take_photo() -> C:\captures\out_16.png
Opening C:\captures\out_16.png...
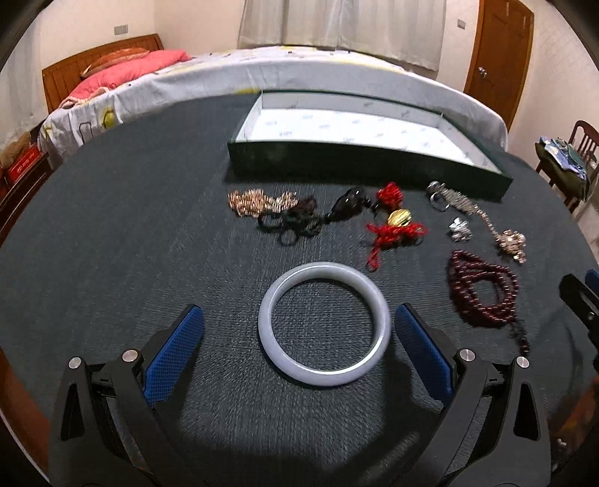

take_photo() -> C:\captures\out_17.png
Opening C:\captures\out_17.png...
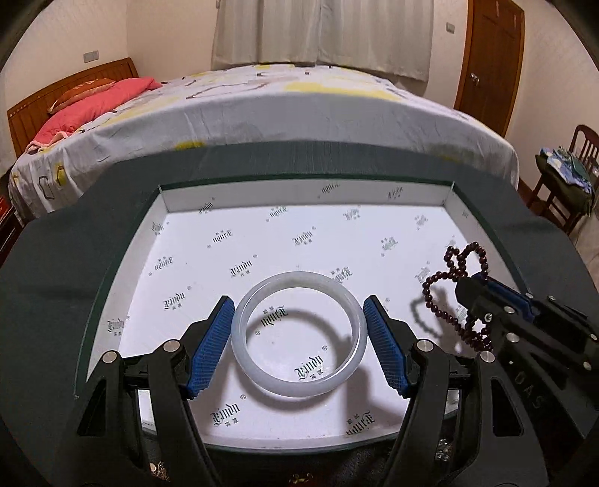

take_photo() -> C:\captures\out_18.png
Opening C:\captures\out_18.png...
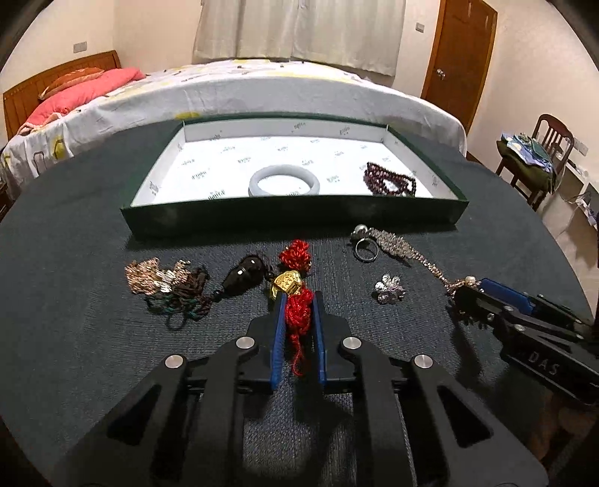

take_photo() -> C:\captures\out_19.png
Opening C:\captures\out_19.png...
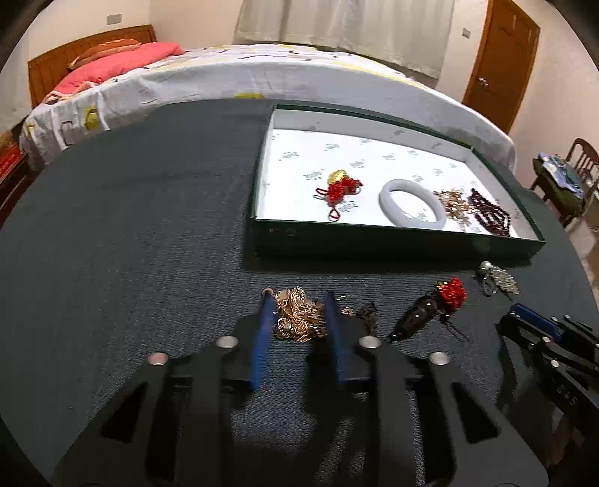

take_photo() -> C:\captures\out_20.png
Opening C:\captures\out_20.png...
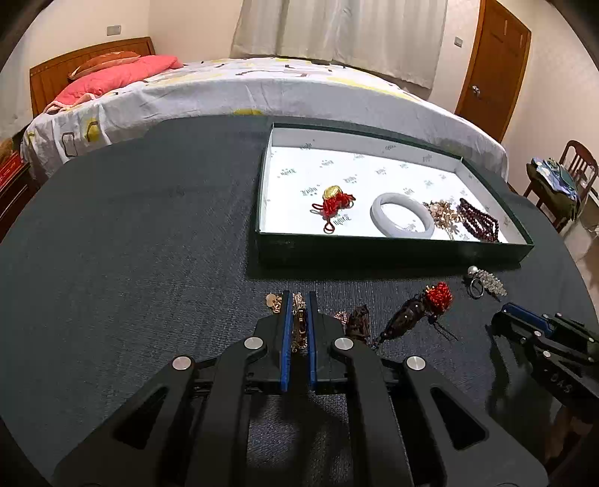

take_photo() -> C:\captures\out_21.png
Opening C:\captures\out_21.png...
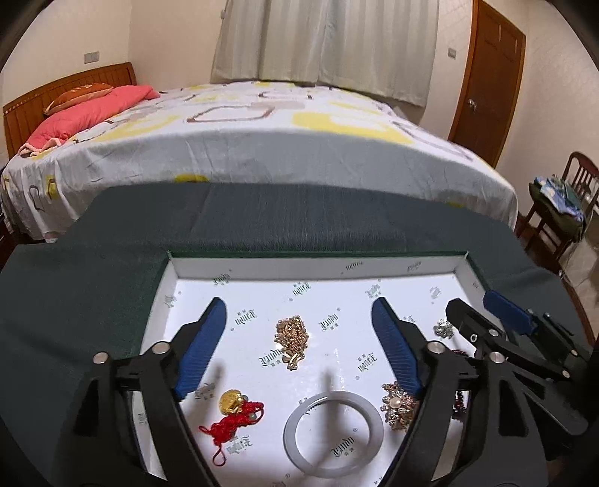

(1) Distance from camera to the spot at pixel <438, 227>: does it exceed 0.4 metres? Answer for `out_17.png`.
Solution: No
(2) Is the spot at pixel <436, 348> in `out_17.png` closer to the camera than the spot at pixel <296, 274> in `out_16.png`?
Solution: Yes
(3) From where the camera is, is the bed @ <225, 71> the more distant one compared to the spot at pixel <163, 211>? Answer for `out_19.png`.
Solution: Yes
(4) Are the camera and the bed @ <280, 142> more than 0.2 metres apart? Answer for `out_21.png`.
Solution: Yes
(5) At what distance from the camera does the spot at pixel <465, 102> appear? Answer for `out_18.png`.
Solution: ~1.646 metres
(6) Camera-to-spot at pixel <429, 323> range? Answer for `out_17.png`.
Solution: ~0.142 metres
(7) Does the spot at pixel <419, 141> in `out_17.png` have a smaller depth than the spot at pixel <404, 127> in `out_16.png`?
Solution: No
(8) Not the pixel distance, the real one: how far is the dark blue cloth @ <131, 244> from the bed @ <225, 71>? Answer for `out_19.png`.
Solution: ~0.491 metres
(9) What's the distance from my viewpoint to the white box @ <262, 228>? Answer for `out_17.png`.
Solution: ~0.206 metres
